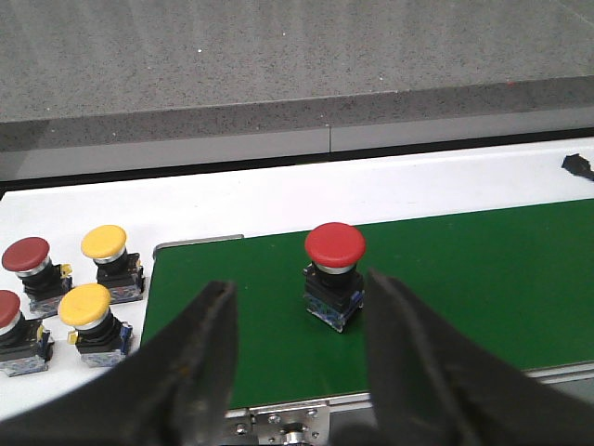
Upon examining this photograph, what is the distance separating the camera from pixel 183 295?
0.361m

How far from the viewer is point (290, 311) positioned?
0.344 meters

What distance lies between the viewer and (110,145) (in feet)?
1.816

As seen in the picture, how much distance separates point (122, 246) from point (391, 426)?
1.147ft

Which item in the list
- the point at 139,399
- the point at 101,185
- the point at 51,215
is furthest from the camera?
the point at 101,185

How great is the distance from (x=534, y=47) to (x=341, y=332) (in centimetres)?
48.4

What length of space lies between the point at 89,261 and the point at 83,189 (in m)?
0.131

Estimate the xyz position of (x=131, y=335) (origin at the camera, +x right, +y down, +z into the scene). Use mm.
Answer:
(-147, 118, 404)

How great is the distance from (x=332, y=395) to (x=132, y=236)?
1.013 ft

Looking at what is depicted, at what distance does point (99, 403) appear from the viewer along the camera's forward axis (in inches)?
2.56

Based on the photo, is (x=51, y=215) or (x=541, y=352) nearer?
(x=541, y=352)

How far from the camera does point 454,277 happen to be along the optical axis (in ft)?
1.180

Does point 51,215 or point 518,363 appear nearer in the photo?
point 518,363

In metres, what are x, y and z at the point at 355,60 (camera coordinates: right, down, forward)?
(0.074, -0.183, 0.590)

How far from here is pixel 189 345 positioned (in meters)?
0.085

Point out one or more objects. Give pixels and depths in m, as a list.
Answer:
- green belt (483,270): 0.363 m

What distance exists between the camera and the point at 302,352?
1.042ft

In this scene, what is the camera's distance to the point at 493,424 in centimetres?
6.2
